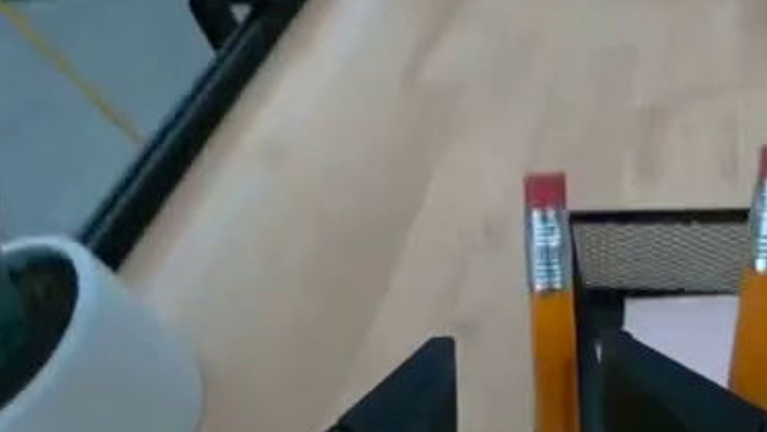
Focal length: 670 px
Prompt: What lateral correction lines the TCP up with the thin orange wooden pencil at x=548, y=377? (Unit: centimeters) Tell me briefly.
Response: My estimate is 0.5 cm to the right.

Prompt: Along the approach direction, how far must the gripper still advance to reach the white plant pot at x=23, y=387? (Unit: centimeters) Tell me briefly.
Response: 9.0 cm from the fingertips.

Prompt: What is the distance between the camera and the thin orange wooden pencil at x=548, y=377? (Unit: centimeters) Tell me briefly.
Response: Roughly 11.4 cm.

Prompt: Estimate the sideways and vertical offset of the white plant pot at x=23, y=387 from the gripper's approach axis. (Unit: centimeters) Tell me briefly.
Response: You'd move 15.3 cm to the left and 6.3 cm down.

